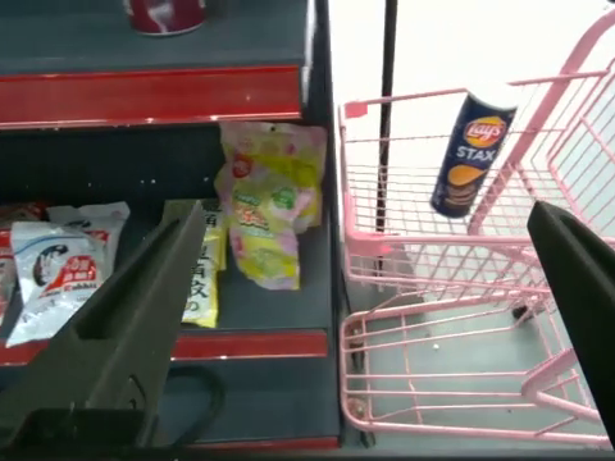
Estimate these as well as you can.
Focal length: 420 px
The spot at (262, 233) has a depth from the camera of 0.61 m.
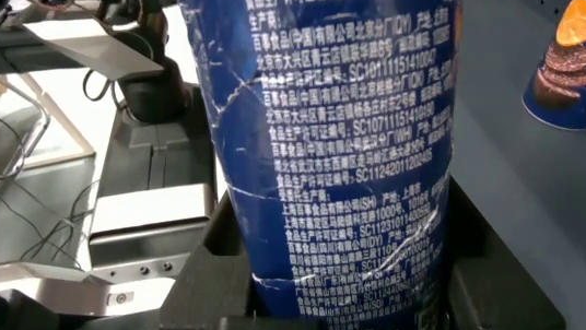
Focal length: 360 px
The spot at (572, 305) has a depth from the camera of 0.20 m.
